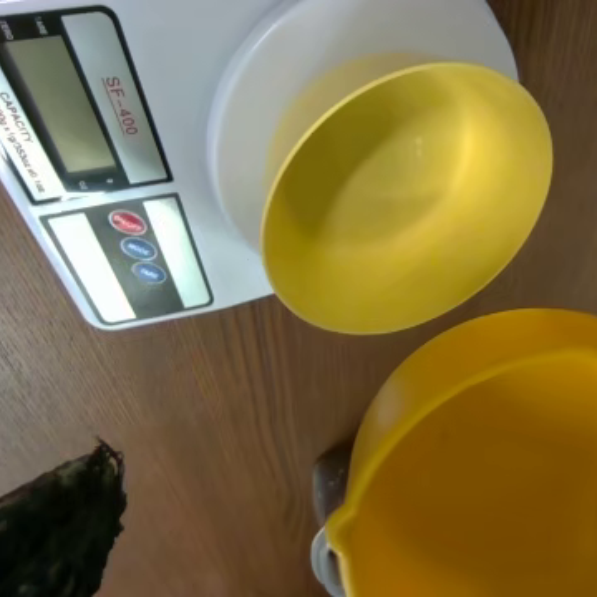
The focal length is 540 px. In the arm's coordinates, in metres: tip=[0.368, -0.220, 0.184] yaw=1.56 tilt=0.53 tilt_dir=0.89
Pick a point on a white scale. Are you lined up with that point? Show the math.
White scale: at (121, 98)
Where the gripper would land: (193, 103)
Error right in the picture ~ -0.024 m
Error up in the picture ~ 0.005 m
Picture right, in the arm's axes = (cos(yaw), sin(yaw)) = (cos(1.56), sin(1.56)) = (0.011, 1.000)
Picture up, in the arm's axes = (-sin(yaw), cos(yaw)) = (-1.000, 0.011)
Move = error right * picture right + error up * picture up = -0.024 * (0.011, 1.000) + 0.005 * (-1.000, 0.011) = (-0.005, -0.024) m
Target = tip + move = (0.368, -0.220) + (-0.005, -0.024) = (0.363, -0.244) m
Distance to move = sqrt((-0.005)**2 + (-0.024)**2) = 0.025 m
Lined up (within 0.02 m)? 0.025 >= 0.02, so no
